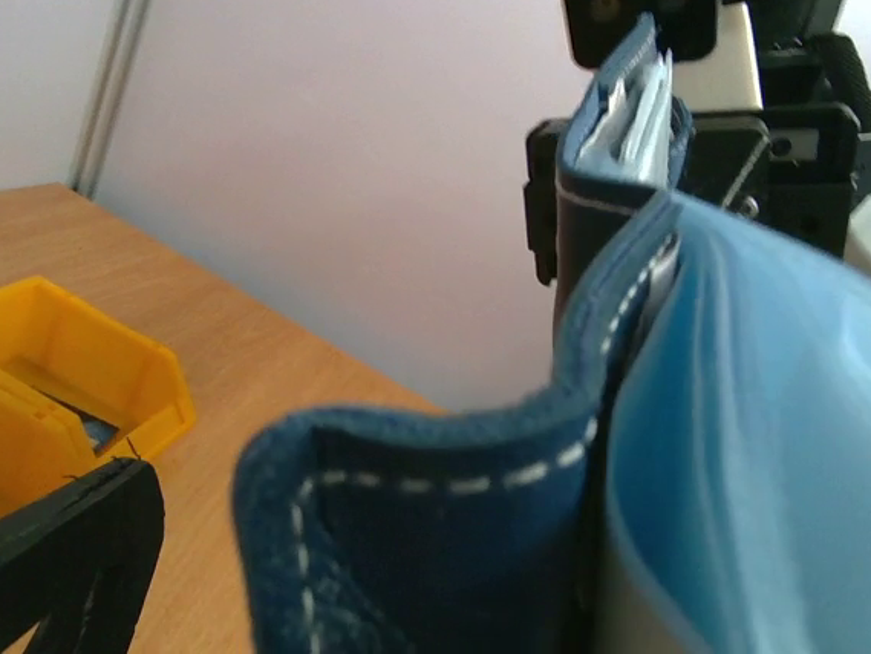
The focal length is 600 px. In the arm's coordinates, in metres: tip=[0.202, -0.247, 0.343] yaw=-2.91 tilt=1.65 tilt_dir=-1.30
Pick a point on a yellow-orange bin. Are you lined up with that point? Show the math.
Yellow-orange bin: pixel (14, 443)
Going straight down, the gripper lands at: (434, 494)
Gap right in the image ≈ -0.179 m
Gap up in the image ≈ 0.248 m
Image right, in the arm's axes = (cos(yaw), sin(yaw)) = (cos(-2.91), sin(-2.91)) = (-0.973, -0.230)
Image up, in the arm's axes = (-sin(yaw), cos(yaw)) = (0.230, -0.973)
Move = gap right * image right + gap up * image up = -0.179 * (-0.973, -0.230) + 0.248 * (0.230, -0.973) = (0.231, -0.200) m
New position = tip + move = (0.202, -0.247) + (0.231, -0.200) = (0.433, -0.447) m
Distance to move = sqrt(0.231^2 + (-0.200)^2) = 0.306 m
Lined up (within 0.02 m)? 0.306 >= 0.02, so no
